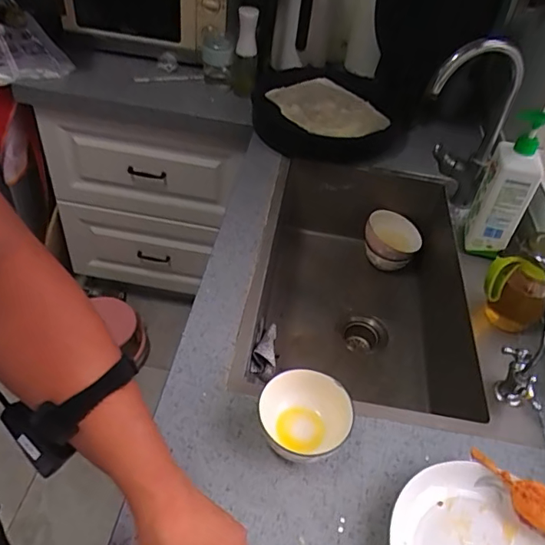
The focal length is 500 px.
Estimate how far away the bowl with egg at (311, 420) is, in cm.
63.0
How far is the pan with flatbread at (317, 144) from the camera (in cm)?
119.3
